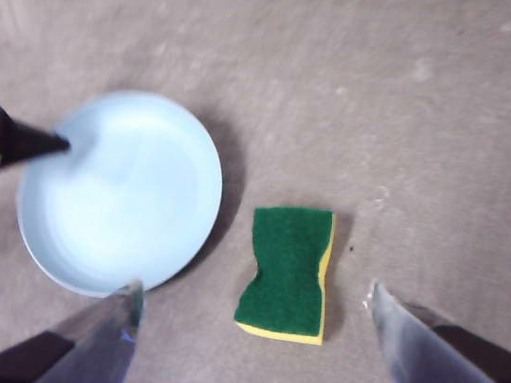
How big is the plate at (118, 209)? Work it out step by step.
Physical size ≈ 20.9 cm
Opposite edges: (60, 283), (182, 108)
Size in the image = sqrt((182 - 60)^2 + (283 - 108)^2) = 213 px
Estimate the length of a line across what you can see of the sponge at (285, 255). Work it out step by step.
Physical size ≈ 10.2 cm
Opposite edges: (277, 338), (291, 207)
Size in the image = sqrt((291 - 277)^2 + (338 - 207)^2) = 132 px
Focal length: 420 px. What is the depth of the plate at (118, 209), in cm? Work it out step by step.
Distance = focal length * physical size / size in the image = 420 * 20.9 / 213 = 41.2 cm
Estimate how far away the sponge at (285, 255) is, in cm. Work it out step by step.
Distance = focal length * physical size / size in the image = 420 * 10.2 / 132 = 32.5 cm
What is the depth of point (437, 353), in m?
0.094
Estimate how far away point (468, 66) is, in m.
0.385
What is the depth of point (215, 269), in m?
0.382
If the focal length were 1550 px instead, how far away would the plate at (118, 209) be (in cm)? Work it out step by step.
Distance = focal length * physical size / size in the image = 1550 * 20.9 / 213 = 152.1 cm
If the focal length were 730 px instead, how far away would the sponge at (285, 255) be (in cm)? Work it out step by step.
Distance = focal length * physical size / size in the image = 730 * 10.2 / 132 = 56.4 cm
